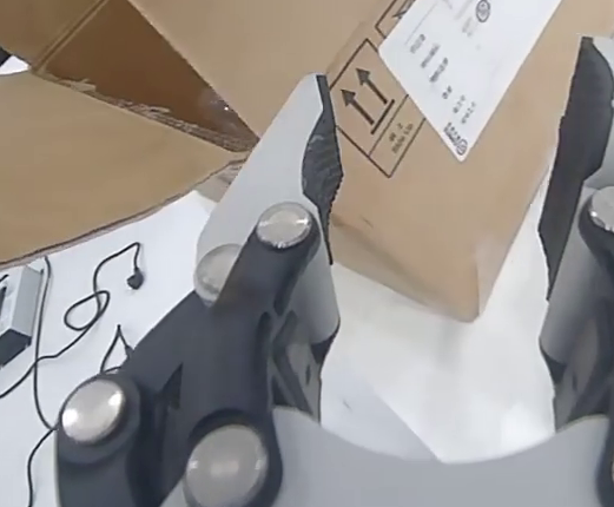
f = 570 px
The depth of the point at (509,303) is 28.7 cm.
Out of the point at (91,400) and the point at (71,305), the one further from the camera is the point at (71,305).
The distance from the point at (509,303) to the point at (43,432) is 169.6 cm.
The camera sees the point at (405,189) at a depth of 23.2 cm.
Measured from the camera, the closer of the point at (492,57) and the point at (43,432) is the point at (492,57).
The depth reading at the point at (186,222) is 175.7 cm.
